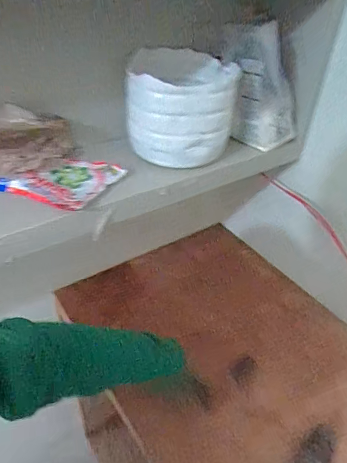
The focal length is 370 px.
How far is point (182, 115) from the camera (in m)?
0.55
